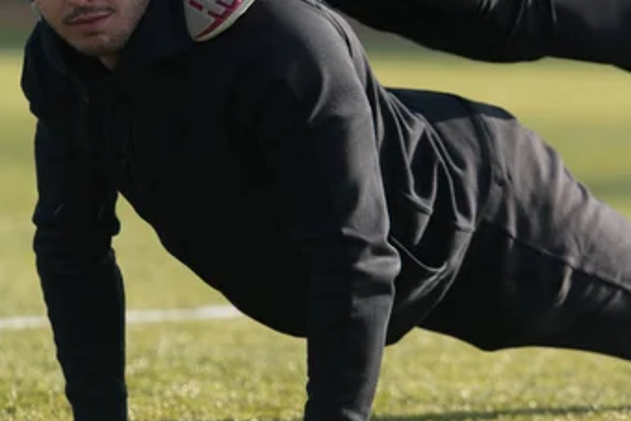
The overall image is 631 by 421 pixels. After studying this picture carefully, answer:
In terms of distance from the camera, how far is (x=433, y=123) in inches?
150

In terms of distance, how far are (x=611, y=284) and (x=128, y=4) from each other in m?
1.25

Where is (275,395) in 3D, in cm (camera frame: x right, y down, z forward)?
(-11, 50, 487)

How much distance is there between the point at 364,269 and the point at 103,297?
72 centimetres

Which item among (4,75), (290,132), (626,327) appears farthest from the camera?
(4,75)

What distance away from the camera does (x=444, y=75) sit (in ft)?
68.8

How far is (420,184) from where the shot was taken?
368cm

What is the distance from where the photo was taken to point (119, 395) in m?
3.95

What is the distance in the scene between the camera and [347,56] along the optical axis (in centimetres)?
343

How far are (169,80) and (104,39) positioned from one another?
5.7 inches

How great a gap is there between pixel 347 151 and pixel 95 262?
0.75 meters

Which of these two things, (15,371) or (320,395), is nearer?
(320,395)

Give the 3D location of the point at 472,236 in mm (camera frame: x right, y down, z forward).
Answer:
(327, 54, 3786)

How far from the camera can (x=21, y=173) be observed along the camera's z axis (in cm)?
1090

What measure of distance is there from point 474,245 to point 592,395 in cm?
130

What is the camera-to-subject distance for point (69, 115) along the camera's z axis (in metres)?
3.57

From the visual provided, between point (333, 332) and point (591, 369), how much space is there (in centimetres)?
218

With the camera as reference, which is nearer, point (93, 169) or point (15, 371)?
point (93, 169)

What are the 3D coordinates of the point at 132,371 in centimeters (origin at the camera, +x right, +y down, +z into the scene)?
(-52, 46, 518)

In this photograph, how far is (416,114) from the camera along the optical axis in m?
3.78

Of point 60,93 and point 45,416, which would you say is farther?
point 45,416

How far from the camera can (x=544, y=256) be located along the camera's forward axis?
383cm

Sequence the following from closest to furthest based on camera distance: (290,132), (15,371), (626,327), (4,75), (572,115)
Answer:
(290,132), (626,327), (15,371), (572,115), (4,75)
